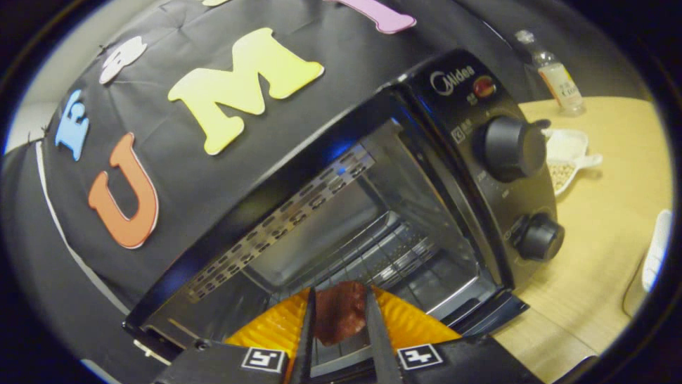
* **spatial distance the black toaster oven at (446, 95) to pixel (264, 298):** 34.2 centimetres
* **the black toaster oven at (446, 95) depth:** 7.9 centimetres
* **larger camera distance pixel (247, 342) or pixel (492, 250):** pixel (492, 250)
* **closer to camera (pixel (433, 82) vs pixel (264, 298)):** pixel (433, 82)
